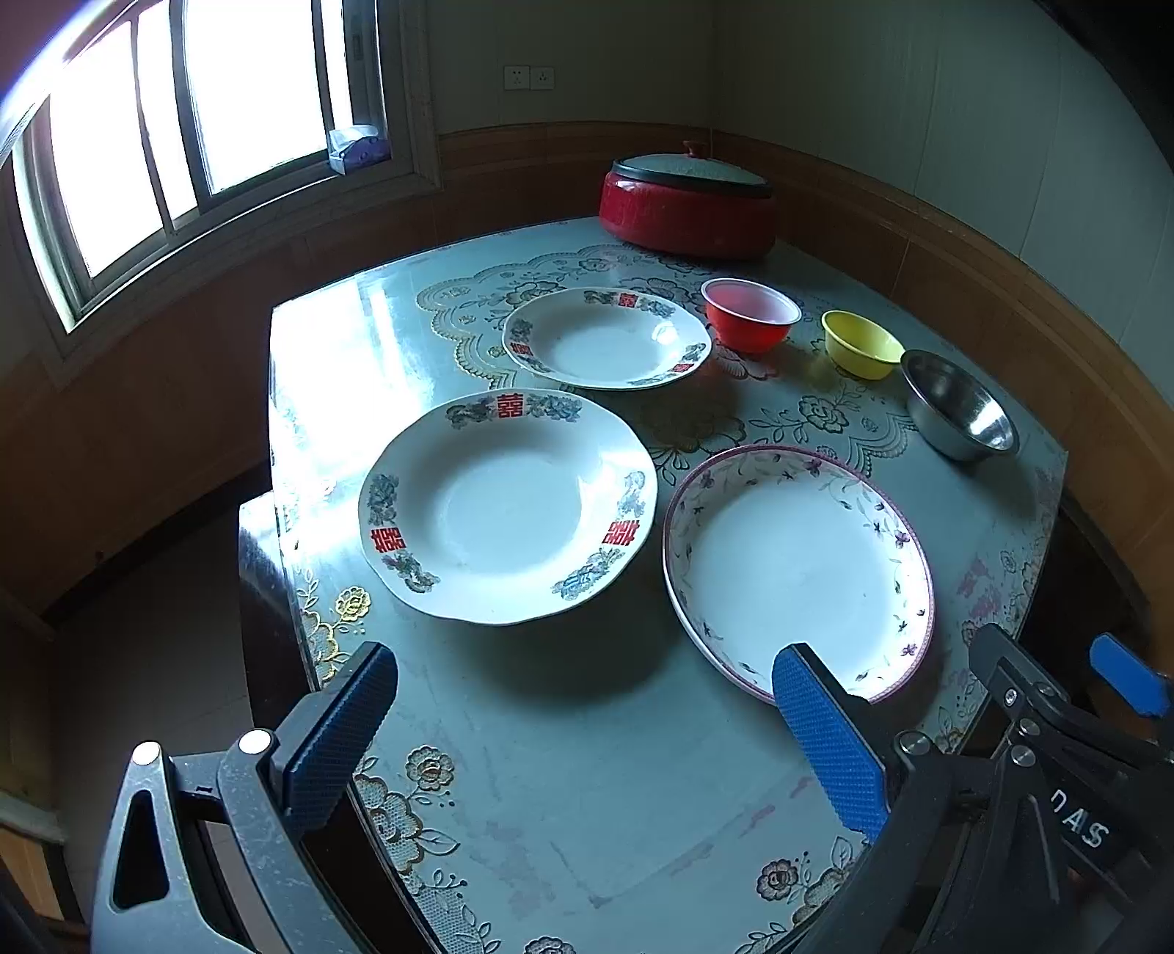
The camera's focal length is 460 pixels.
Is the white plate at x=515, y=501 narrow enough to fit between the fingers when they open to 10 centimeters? no
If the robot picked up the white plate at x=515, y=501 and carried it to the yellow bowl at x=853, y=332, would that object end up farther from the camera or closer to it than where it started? farther
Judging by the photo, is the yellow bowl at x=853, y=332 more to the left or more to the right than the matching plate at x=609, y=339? right
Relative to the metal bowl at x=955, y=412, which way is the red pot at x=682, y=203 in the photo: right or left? left
